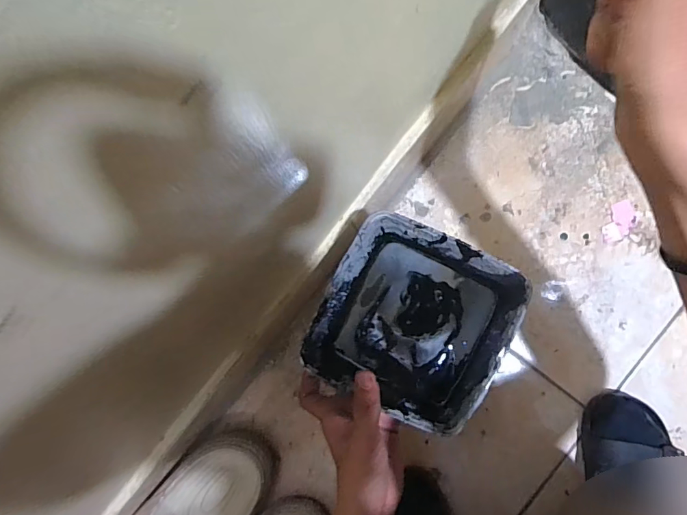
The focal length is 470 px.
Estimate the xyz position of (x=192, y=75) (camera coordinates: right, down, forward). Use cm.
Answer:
(-4.5, -5.5, 15.7)

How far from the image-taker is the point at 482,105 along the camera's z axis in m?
0.586

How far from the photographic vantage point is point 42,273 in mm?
163

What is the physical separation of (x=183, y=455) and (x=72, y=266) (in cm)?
49.5

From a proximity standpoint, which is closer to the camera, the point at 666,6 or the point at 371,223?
the point at 666,6

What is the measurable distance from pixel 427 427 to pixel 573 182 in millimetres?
371

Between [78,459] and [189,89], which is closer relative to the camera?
[189,89]

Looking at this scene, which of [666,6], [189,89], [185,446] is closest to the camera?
[189,89]

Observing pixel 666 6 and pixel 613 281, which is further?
pixel 613 281

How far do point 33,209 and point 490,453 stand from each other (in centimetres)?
55.0

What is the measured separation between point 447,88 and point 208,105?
37.5cm

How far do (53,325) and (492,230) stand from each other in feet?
1.604

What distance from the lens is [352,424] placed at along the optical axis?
387mm

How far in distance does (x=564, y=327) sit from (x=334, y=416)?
1.066ft

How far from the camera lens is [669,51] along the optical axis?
0.205 m

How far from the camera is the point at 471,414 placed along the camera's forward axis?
0.372 m

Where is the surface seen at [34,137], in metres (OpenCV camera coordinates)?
(-0.073, -0.028, 0.125)

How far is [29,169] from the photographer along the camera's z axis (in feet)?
0.427

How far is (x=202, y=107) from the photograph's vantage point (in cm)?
17.3

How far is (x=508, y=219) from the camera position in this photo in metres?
0.571

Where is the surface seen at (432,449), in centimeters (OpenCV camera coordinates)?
(11.3, 24.2, 55.9)

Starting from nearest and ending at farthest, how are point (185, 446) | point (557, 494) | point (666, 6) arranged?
point (666, 6) → point (557, 494) → point (185, 446)

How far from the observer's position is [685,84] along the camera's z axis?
20.8 cm
